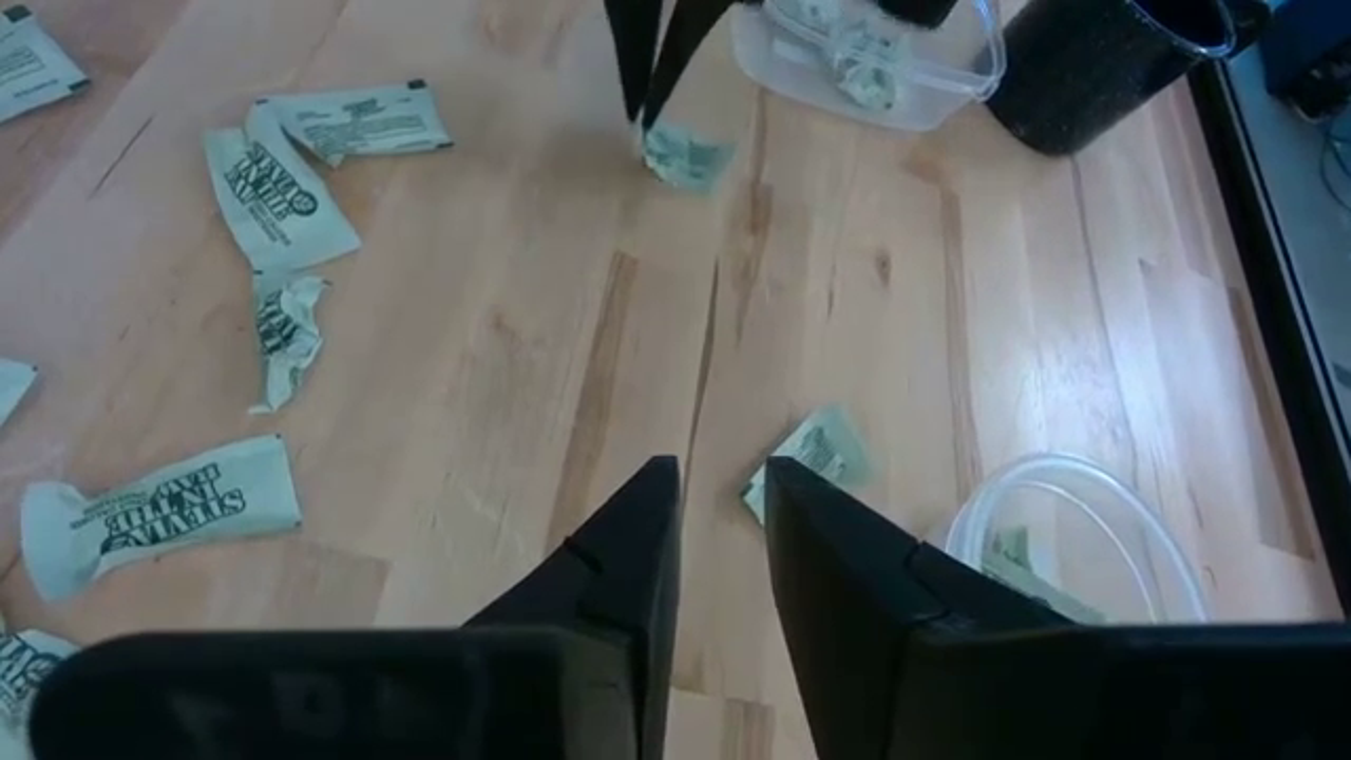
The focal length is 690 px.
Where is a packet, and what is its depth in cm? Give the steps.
Position in the image: (292, 231)
Edge pixels: (228, 224), (312, 172)
Apparent size = √((312 - 228)² + (224 - 172)²) = 99 px
Actual size ≈ 3.2 cm
Depth = focal length · actual size / apparent size = 690 · 3.2 / 99 = 22.3 cm
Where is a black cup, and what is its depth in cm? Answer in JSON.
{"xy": [1100, 51], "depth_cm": 35.5}
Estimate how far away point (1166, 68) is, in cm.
35.4
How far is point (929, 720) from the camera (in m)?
0.055
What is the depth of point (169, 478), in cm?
19.0
